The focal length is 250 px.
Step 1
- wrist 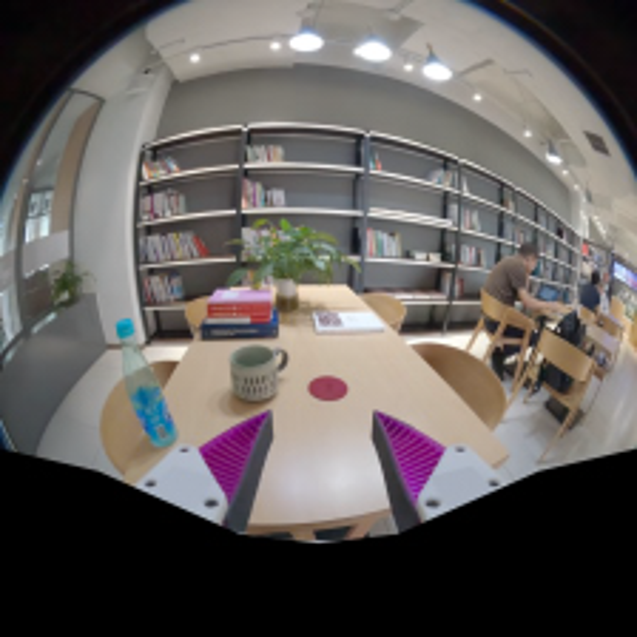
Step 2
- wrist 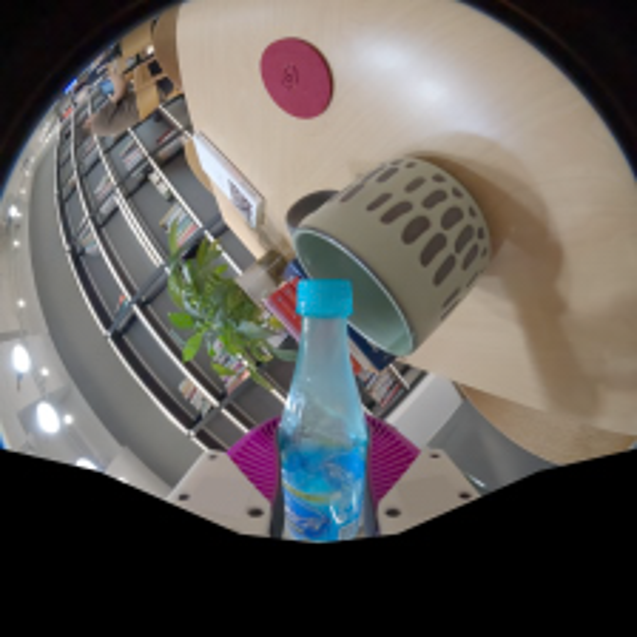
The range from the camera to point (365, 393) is 226.8 centimetres.
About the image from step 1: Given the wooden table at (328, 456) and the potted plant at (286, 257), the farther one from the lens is the potted plant.
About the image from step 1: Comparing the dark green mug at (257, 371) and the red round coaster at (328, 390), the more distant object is the red round coaster.
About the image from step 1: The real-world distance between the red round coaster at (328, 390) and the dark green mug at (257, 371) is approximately 16.9 centimetres.
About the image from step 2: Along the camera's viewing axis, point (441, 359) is 31.2 centimetres out.
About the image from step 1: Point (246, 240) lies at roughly 207.2 centimetres from the camera.
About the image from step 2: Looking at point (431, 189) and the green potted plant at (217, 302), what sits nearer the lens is point (431, 189).
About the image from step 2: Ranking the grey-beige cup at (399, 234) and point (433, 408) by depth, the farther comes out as point (433, 408).
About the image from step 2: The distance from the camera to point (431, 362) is 35.4 centimetres.
